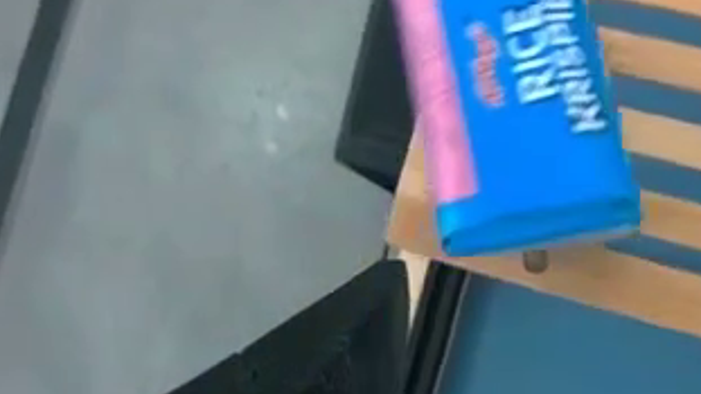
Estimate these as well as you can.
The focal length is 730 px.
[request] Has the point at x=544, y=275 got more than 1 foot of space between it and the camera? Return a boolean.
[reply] false
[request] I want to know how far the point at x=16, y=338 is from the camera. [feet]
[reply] 4.7 feet
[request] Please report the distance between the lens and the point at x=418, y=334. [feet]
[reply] 1.4 feet
